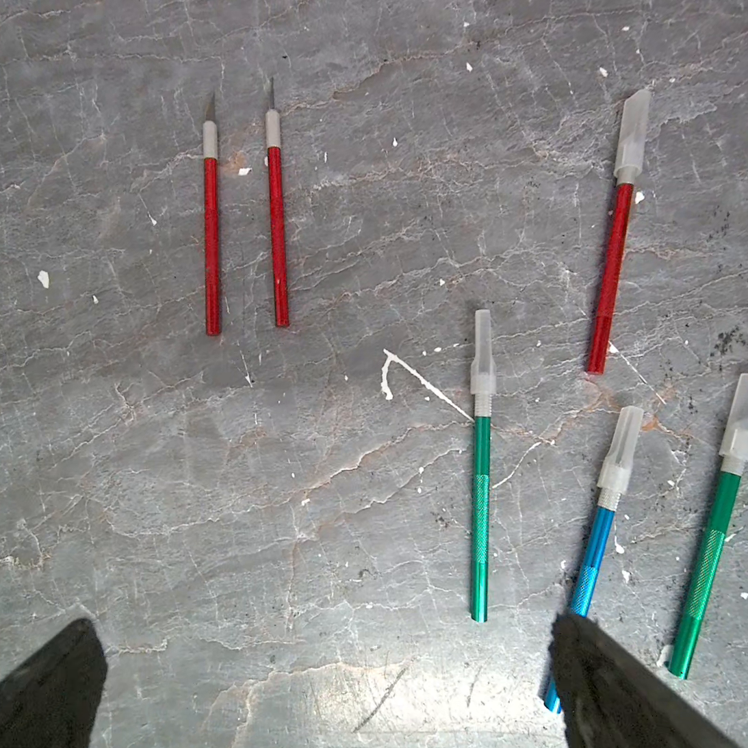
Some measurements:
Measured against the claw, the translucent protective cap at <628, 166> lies right.
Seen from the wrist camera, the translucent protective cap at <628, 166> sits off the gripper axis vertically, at 78 millimetres up.
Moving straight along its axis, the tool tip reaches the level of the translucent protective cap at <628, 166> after 196 millimetres.
